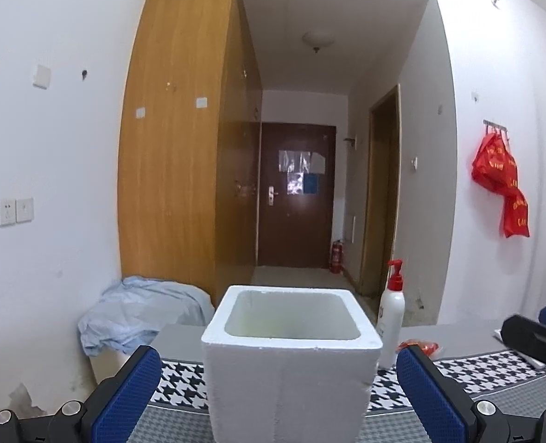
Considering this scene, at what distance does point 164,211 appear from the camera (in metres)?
1.47

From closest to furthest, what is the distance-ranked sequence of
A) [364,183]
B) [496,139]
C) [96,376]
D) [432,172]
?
[96,376] → [496,139] → [432,172] → [364,183]

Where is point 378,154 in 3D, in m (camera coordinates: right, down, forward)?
(1.083, -0.723, 2.770)

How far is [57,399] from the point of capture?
0.78 meters

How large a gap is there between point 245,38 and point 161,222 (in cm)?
164.7

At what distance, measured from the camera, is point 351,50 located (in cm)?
243.2

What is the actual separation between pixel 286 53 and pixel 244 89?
979mm

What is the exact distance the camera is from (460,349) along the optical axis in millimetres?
482

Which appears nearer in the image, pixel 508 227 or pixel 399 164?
pixel 508 227

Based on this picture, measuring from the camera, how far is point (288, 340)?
0.26 meters

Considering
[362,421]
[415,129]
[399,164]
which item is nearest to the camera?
[362,421]

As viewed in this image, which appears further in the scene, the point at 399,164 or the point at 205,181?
the point at 399,164

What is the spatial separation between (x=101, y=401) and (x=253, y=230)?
3397 millimetres

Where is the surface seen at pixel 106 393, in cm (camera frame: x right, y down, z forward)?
(-5.5, 5.3, 6.8)

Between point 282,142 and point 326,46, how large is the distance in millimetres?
1655

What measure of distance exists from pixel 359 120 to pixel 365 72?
619 mm

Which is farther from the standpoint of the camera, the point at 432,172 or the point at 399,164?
the point at 399,164

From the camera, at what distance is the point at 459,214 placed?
1310 mm

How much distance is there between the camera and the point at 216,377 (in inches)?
9.76

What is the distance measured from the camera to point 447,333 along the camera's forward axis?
558 millimetres

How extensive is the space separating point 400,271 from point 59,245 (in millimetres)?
2141

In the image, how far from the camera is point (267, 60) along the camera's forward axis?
288.8cm

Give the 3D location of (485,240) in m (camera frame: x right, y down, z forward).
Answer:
(1.220, 0.061, 1.312)
